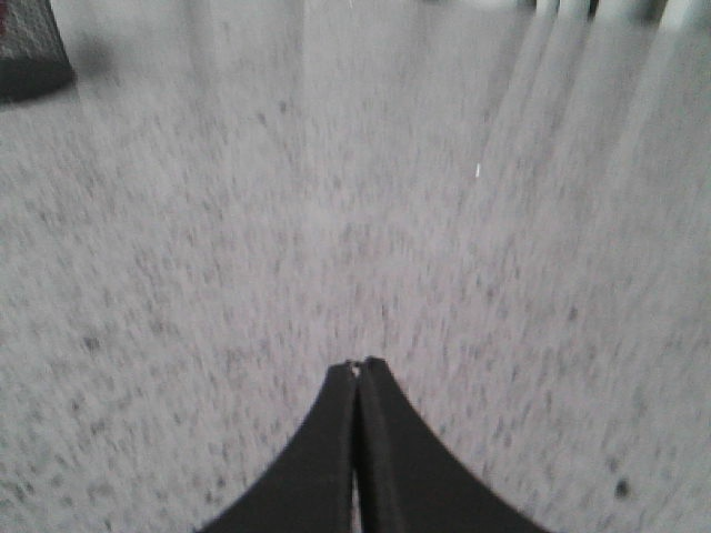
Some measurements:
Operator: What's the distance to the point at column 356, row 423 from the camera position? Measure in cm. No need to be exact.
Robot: roughly 9 centimetres
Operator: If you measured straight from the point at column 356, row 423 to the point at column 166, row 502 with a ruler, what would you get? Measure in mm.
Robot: roughly 88 millimetres
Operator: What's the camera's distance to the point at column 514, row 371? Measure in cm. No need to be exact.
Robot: roughly 19 centimetres
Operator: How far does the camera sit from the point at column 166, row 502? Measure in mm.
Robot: roughly 147 millimetres
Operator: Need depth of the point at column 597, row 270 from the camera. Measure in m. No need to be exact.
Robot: roughly 0.23 metres
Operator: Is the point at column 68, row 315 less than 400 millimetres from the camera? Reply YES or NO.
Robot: YES
